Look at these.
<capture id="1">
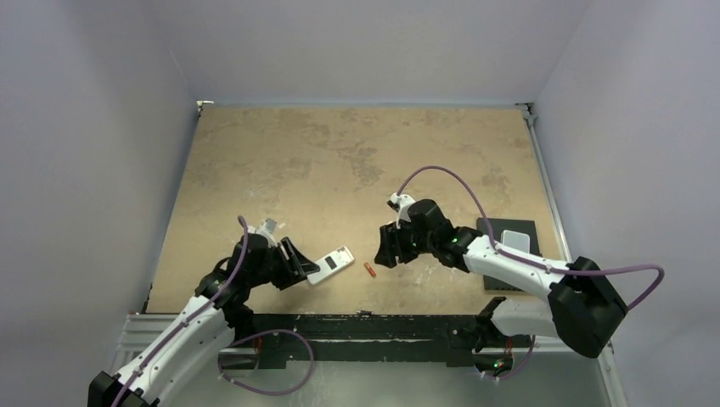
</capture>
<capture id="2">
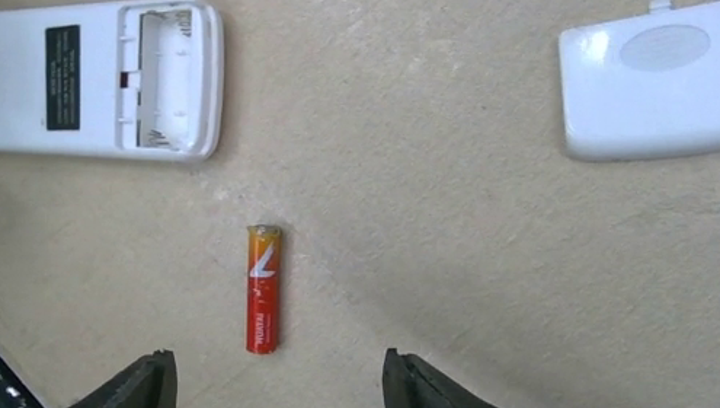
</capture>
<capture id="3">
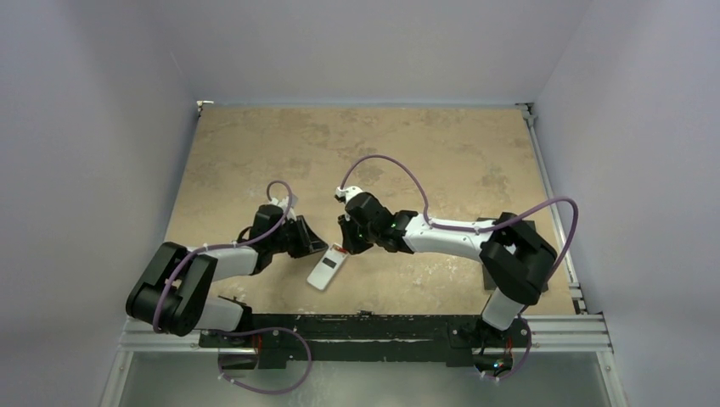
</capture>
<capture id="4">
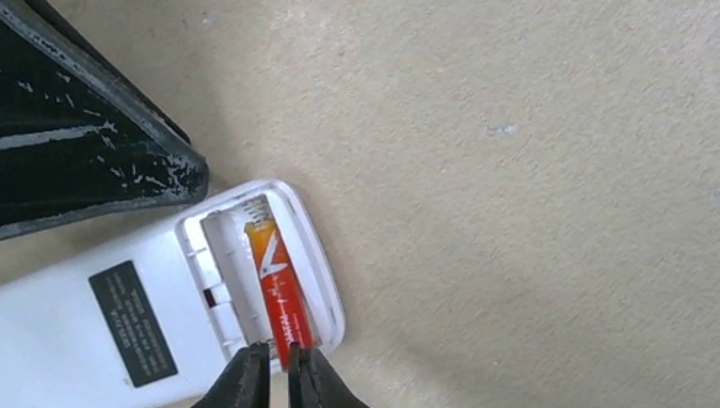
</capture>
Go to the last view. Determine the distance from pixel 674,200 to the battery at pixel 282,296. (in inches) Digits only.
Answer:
4.1
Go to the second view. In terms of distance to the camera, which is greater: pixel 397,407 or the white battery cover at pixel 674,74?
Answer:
white battery cover at pixel 674,74
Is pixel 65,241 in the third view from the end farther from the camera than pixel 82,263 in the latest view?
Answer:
yes
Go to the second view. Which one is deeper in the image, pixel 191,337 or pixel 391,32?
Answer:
pixel 191,337
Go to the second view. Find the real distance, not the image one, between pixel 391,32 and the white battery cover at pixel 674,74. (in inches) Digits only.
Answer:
3.0
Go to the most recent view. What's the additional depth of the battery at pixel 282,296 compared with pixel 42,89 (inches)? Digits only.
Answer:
1.1
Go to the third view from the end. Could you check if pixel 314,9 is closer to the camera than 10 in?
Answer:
yes
